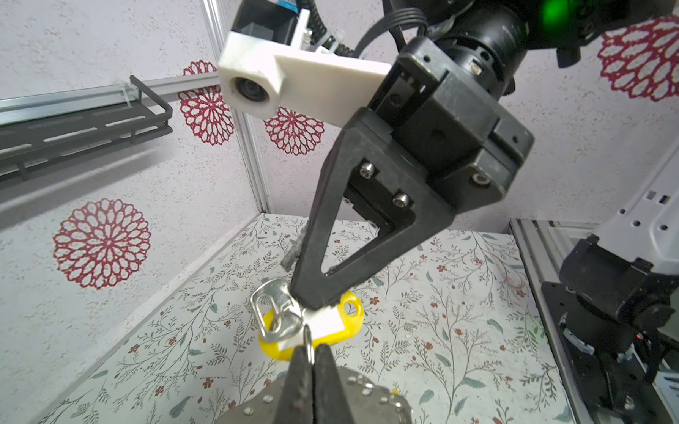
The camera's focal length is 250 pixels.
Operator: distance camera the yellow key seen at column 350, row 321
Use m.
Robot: Looks like 0.124 m.
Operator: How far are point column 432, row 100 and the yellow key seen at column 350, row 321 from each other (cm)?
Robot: I get 9.7 cm.
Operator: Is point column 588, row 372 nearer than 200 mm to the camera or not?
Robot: No
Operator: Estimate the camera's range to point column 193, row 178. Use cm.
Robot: Approximately 65.5 cm.
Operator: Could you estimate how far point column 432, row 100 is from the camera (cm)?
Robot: I'd estimate 10.3 cm.
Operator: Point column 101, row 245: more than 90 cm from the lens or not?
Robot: No
